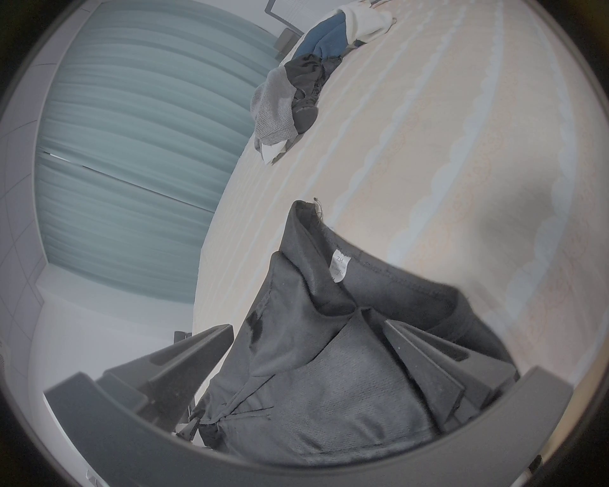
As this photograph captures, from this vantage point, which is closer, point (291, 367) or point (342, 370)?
point (342, 370)

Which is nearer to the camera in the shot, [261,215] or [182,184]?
[261,215]

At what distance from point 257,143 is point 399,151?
1.374ft

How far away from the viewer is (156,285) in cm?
169.3

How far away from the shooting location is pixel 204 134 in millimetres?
1088

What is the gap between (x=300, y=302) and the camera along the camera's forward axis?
13.3cm

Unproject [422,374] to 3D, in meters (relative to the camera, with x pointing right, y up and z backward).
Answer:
(0.052, -0.057, -0.050)

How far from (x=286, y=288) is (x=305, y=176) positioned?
0.526 feet

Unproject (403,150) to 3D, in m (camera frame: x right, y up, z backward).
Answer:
(0.086, 0.081, -0.117)

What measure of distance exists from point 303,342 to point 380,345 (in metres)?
0.063

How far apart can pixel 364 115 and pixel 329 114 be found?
0.313ft

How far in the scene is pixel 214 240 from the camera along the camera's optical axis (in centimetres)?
79.0

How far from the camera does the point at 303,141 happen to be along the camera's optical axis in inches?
10.70

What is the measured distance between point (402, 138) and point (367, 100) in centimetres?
10.7

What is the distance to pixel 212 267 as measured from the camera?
0.628 meters

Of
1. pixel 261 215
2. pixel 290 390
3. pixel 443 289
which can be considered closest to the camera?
pixel 443 289

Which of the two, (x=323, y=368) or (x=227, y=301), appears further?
(x=227, y=301)

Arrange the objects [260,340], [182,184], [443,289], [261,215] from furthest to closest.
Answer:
[182,184] > [261,215] > [260,340] > [443,289]

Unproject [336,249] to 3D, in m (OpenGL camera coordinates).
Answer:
(0.030, -0.005, -0.149)

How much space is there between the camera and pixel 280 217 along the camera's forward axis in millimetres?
254

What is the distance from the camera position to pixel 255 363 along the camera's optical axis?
17.5cm

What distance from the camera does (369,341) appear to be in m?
0.092

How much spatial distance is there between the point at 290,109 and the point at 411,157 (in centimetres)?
24.8
